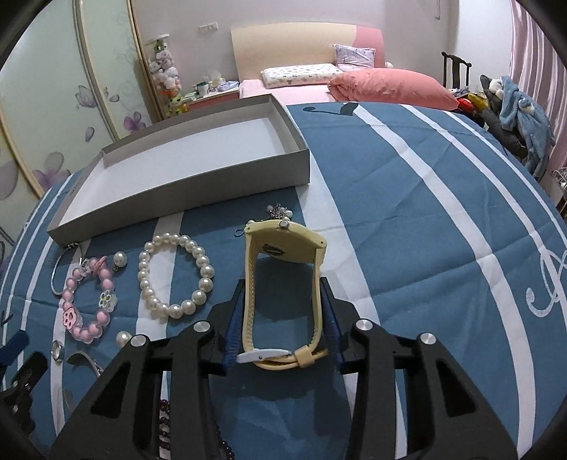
How far from the camera would you say the cream-yellow wristwatch located at column 284, row 248 is? A rough figure will do.
12 centimetres.
Camera distance of pixel column 402, row 312? A rough figure will do.
11 centimetres.
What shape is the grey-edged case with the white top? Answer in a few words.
a flat rectangle
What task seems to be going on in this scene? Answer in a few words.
picking up or sorting jewellery and accessories
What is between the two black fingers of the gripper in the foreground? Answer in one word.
watch
